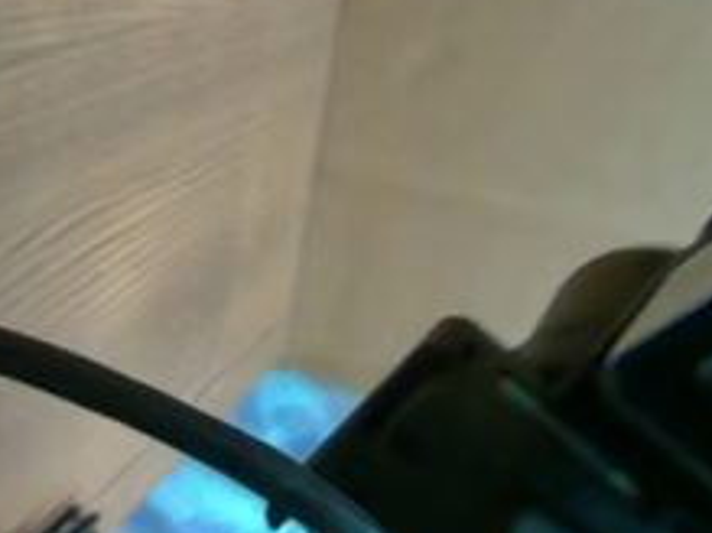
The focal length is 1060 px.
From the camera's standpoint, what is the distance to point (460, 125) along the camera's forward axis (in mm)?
916

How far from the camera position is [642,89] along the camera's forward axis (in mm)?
868

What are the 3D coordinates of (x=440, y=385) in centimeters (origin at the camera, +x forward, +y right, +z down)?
(18.5, 1.4, 2.1)

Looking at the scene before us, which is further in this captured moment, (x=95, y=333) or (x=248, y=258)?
(x=248, y=258)

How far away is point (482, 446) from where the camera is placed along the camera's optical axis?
180mm

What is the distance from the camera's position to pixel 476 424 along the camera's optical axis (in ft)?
0.594

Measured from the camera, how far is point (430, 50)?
906 mm

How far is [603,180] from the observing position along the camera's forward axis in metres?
0.897

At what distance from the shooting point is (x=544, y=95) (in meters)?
0.890

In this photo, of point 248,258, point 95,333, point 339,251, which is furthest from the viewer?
point 339,251

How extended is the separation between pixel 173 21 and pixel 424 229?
39.2 centimetres

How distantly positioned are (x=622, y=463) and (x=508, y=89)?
731mm

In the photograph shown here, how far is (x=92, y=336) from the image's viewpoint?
2.010ft

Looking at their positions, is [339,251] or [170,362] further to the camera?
[339,251]

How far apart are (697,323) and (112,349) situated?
0.532 m

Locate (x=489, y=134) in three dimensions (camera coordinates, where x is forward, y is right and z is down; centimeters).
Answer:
(91.2, 10.5, -10.7)

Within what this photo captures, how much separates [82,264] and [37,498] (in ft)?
0.466

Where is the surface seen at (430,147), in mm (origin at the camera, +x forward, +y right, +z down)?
(929, 59, -99)

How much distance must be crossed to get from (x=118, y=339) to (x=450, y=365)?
489 mm

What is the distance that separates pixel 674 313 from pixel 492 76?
76.0 cm

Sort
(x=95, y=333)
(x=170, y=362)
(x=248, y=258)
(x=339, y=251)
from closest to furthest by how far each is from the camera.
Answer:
1. (x=95, y=333)
2. (x=170, y=362)
3. (x=248, y=258)
4. (x=339, y=251)

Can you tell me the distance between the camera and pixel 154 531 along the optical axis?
1157 millimetres
